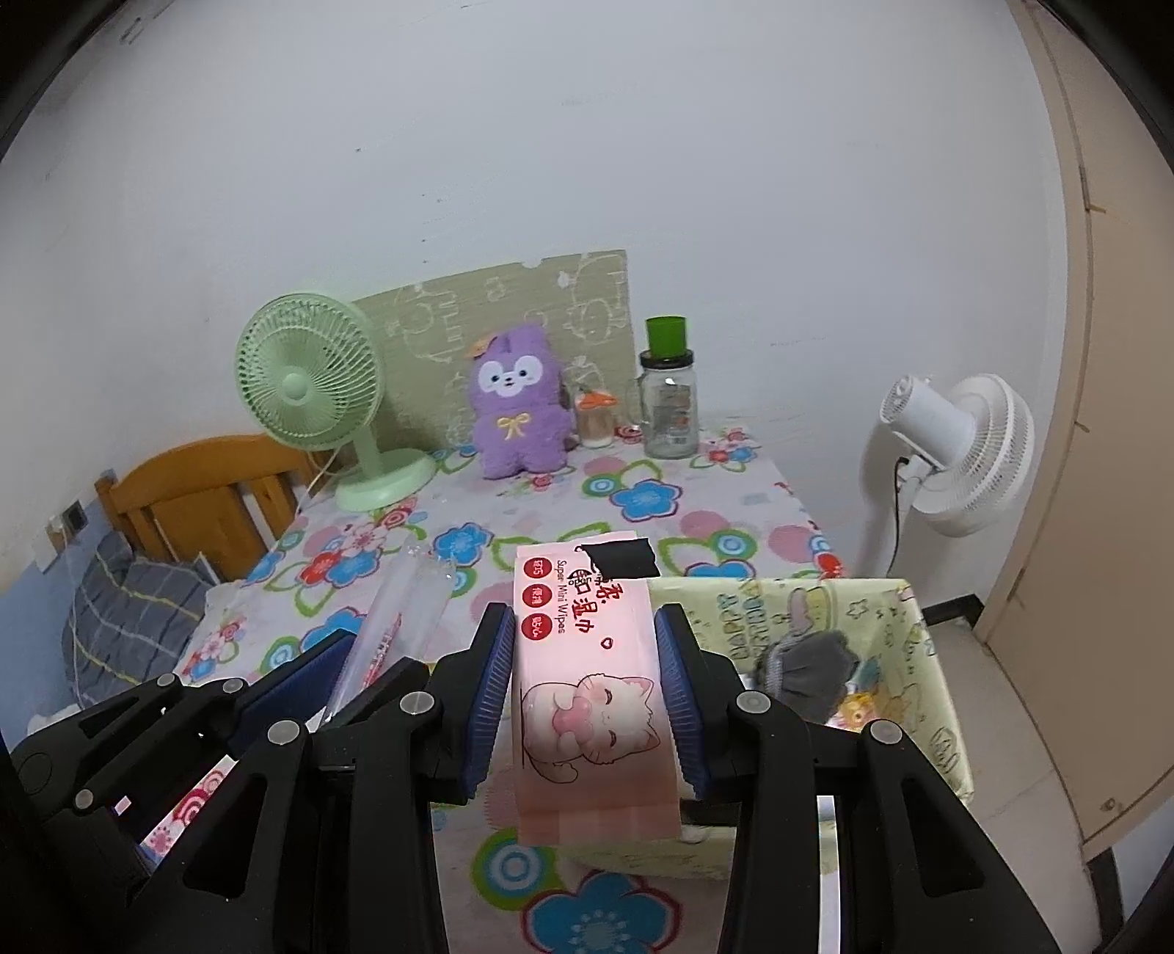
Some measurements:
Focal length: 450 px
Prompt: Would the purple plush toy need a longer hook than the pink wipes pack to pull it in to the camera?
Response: Yes.

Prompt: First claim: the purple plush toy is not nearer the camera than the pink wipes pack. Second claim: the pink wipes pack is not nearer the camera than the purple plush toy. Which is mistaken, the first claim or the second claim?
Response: The second claim.

